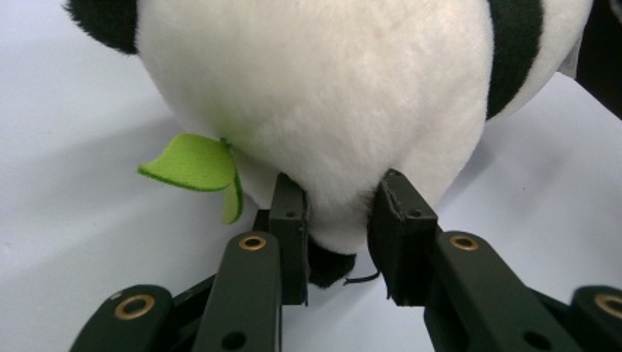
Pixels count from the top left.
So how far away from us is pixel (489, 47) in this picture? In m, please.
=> Around 0.111 m.
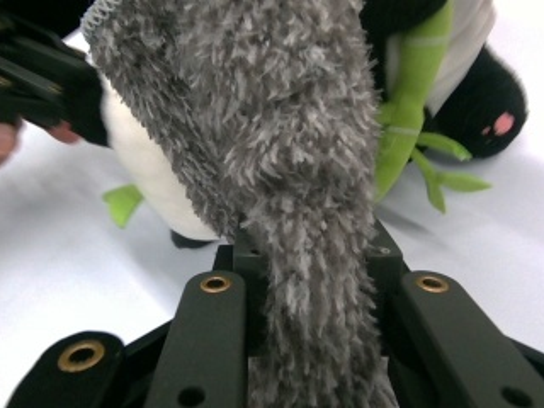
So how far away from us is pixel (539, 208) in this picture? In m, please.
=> Around 0.198 m.
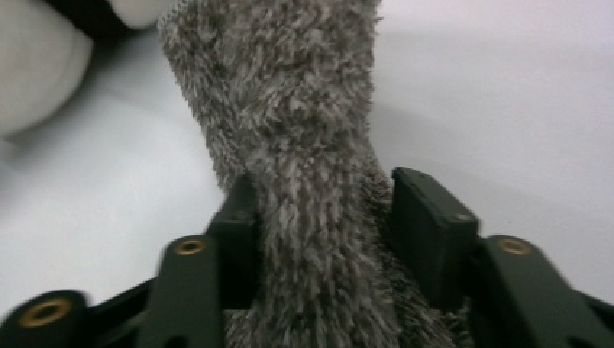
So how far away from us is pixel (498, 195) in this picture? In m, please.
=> Around 0.112 m.
